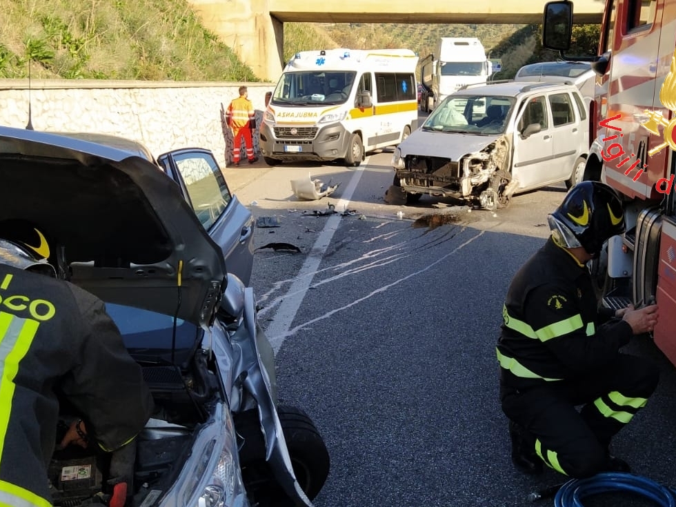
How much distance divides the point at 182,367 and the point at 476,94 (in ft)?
34.4

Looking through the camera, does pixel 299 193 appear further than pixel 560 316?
Yes

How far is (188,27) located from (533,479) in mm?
25178

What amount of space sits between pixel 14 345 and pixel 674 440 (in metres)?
3.68

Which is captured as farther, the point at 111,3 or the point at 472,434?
the point at 111,3

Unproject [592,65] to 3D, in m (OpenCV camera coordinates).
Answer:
(2.26, -1.67, 6.70)

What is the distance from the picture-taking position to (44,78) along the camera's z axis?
12.4 metres

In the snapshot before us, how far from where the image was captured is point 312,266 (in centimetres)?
814

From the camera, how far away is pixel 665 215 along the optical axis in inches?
170

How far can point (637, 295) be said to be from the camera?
4611 mm

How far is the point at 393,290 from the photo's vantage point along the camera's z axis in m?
7.19

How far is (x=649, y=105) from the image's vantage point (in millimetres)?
4822

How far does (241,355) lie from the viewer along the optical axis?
328 cm

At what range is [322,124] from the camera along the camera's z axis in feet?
54.7

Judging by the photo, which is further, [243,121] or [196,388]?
[243,121]

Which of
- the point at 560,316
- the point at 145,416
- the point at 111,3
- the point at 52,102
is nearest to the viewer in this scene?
the point at 145,416

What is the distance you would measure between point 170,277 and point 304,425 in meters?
0.95

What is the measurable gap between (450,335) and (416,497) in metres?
2.37

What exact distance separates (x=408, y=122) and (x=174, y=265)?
18.5m

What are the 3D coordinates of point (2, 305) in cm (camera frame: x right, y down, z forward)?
(-78, 12, 168)

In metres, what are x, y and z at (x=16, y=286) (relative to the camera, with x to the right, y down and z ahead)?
(-0.77, 0.08, 1.74)

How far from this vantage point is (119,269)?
3.13m

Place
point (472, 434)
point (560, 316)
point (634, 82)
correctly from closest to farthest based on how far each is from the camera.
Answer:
point (560, 316)
point (472, 434)
point (634, 82)
